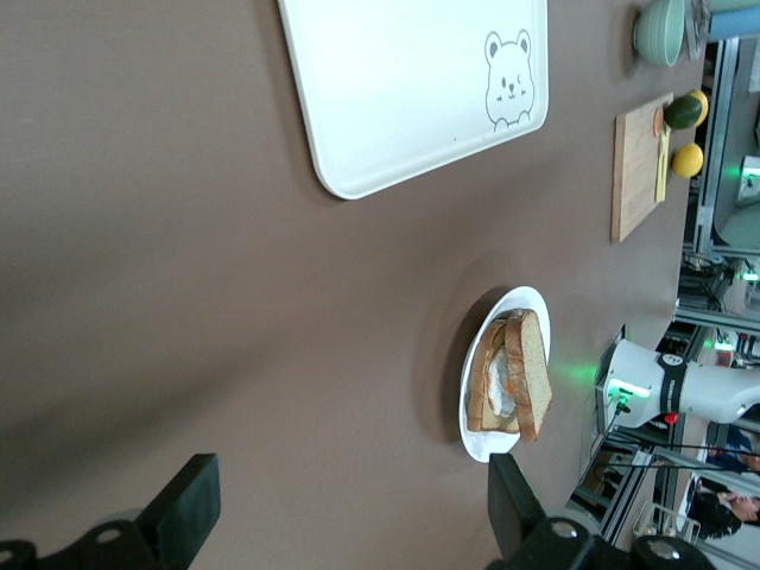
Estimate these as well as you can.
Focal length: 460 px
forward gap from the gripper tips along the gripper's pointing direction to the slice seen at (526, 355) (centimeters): 36
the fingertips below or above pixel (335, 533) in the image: above
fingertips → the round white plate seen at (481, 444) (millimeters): 427
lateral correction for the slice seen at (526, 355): right
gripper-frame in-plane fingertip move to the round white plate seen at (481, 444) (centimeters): right: 13; down: 16
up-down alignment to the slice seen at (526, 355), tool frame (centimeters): down: 4
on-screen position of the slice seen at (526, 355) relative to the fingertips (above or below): above
